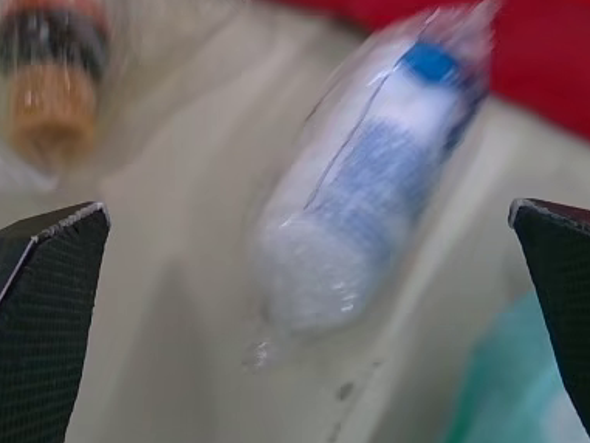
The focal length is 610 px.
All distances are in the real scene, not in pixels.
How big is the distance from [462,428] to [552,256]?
3.9 cm

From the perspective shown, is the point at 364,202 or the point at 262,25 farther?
the point at 262,25

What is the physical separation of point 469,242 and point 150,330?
0.239ft

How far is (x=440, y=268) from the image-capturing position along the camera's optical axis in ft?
0.442

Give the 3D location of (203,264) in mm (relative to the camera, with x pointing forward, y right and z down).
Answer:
(126, -19, 9)

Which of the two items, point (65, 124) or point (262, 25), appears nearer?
point (65, 124)

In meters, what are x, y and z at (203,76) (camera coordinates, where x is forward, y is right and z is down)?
(0.149, -0.023, -0.036)

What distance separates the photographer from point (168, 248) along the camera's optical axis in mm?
126

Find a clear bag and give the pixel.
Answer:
(50, 48)

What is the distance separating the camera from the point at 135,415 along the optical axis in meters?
0.110

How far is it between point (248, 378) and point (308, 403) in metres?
0.012

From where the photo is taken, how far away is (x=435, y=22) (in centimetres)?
14.9

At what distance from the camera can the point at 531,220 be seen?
99 millimetres

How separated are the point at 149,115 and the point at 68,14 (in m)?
0.029

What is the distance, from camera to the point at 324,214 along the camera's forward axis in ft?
0.392

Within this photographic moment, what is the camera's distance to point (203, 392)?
0.114m

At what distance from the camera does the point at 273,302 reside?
0.123 m
